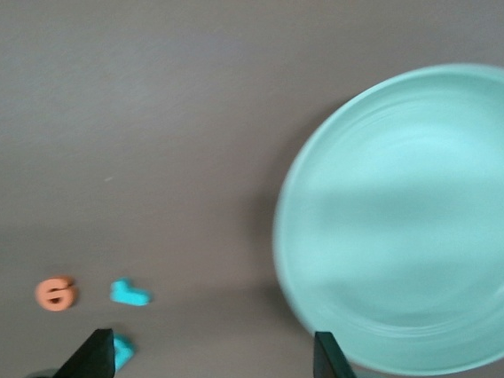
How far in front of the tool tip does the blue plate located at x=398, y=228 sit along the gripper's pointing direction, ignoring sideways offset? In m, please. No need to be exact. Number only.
0.08
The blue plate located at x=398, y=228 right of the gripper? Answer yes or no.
yes
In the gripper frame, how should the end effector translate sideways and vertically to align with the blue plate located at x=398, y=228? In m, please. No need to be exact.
right 0.12; up 0.04
